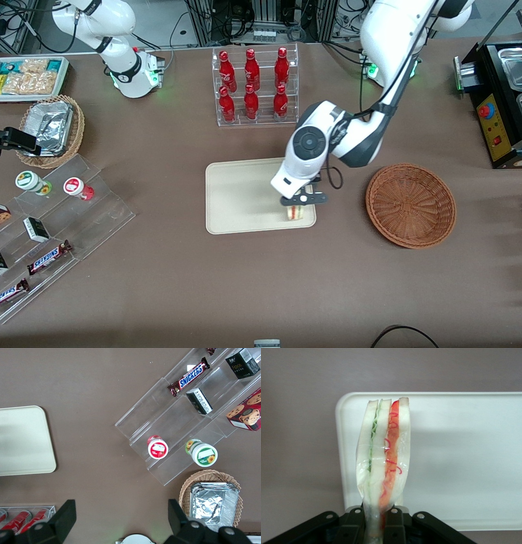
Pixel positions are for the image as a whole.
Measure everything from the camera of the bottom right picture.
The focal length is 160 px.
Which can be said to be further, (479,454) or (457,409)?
(479,454)

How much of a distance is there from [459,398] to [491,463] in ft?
0.439

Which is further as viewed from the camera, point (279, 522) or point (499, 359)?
point (279, 522)

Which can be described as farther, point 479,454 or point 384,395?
point 479,454

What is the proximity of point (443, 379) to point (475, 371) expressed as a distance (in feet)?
0.166

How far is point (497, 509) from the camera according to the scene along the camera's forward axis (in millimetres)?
316

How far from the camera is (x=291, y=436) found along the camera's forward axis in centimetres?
27.4

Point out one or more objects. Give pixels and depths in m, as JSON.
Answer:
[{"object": "sandwich", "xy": [383, 458], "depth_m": 0.131}, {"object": "tray", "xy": [456, 458], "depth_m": 0.285}]

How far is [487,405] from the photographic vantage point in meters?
0.261

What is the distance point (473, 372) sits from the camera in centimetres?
24.8

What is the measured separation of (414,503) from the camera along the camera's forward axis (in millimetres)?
311

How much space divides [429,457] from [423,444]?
2.6cm

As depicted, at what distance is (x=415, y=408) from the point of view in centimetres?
26.2

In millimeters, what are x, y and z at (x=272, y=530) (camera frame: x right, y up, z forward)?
(-248, -170, 326)

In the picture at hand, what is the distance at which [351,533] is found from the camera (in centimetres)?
8.7

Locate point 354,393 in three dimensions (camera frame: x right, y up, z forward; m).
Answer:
(-0.062, 0.088, 0.254)

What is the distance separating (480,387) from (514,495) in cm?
22.0

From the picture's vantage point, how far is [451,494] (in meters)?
0.306
